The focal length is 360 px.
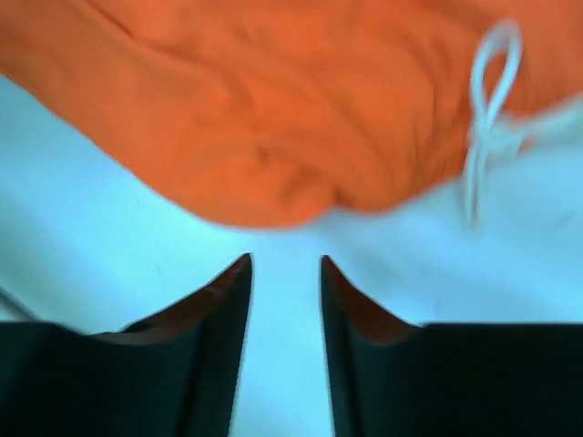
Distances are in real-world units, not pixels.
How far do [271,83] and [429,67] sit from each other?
92 mm

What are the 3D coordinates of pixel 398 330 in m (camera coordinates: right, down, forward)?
(0.021, 0.024, 0.074)

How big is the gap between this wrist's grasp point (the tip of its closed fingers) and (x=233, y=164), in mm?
82

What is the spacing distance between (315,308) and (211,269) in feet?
0.286

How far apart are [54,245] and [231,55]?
23.4cm

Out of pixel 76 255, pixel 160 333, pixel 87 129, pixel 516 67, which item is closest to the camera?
pixel 160 333

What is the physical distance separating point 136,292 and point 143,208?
0.077 metres

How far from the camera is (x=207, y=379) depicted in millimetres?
78

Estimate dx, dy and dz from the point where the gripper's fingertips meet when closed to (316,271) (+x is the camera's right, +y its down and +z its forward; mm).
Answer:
(18, 22, 115)

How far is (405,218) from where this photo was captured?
241 mm

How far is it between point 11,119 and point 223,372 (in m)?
0.312

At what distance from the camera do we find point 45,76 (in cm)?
25.2

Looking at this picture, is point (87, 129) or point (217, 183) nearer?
point (217, 183)

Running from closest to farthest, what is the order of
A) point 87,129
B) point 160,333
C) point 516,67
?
point 160,333, point 516,67, point 87,129

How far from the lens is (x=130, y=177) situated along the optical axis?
27.8 centimetres

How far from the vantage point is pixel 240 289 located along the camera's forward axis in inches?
4.53

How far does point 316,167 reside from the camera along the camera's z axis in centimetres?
20.5

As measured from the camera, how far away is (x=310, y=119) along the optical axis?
208 mm

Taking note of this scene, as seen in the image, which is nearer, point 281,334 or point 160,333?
point 160,333

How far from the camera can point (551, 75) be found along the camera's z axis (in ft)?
0.652

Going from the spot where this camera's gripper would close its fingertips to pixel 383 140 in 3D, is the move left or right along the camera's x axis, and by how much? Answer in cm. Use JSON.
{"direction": "right", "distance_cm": 5.5}

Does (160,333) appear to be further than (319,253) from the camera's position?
No

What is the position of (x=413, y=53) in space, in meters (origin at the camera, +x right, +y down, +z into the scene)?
(0.065, -0.094, 0.205)

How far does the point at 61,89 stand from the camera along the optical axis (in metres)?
0.251

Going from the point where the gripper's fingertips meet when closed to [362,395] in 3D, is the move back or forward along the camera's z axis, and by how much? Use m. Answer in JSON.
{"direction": "back", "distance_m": 0.092}

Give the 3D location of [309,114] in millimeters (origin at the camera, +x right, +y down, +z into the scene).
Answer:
(6, -59, 208)

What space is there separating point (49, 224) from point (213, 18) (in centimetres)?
22.5
